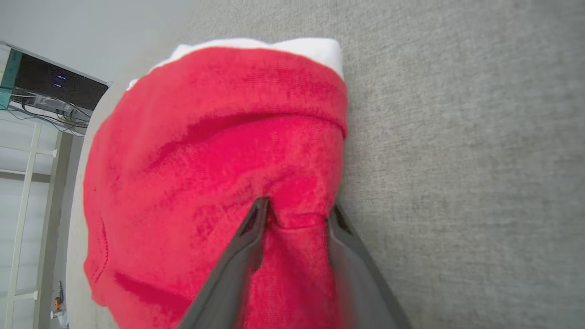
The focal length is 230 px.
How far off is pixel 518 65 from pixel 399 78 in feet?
0.126

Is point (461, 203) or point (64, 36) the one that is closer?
point (461, 203)

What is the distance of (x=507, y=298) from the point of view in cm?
6.5

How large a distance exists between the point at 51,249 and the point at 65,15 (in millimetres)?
1675

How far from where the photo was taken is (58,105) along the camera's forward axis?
1.116 meters

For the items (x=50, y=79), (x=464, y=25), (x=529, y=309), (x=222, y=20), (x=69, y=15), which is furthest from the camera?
(x=50, y=79)

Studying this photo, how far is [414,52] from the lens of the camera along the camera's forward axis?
0.298 feet

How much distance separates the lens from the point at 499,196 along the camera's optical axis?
0.227ft

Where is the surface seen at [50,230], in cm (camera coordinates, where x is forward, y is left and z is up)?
(149.3, 167.6, -33.1)

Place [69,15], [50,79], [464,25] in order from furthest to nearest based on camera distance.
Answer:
[50,79] > [69,15] > [464,25]

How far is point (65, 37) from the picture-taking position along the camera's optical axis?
616 mm

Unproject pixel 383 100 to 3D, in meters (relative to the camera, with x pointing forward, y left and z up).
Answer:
(0.095, -0.039, 0.035)

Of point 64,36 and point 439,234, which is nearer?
point 439,234

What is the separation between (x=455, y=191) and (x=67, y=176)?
7.586 feet

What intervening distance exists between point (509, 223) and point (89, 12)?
88.2 centimetres

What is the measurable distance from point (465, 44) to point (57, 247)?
7.454 feet

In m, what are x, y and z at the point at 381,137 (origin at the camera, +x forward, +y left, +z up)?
(0.093, -0.038, 0.019)

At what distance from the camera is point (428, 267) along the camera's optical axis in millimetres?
78

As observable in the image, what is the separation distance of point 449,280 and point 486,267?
12 millimetres

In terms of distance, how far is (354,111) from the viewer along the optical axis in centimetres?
10.2

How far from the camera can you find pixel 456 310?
7.2cm

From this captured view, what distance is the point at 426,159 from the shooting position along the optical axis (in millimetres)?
82

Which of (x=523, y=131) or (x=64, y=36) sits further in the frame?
(x=64, y=36)
